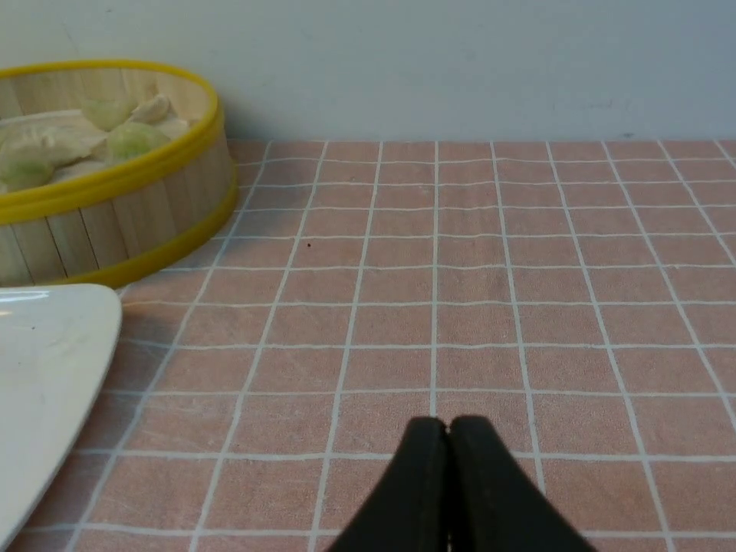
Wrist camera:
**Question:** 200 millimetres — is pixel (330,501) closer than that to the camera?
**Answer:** Nope

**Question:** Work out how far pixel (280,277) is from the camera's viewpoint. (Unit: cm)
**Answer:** 44 centimetres

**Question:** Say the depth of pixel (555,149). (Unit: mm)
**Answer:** 585 millimetres

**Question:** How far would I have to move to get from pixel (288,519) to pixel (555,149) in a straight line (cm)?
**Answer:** 41 centimetres

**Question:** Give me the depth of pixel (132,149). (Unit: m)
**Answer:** 0.52 metres

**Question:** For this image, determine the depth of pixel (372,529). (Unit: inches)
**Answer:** 3 inches

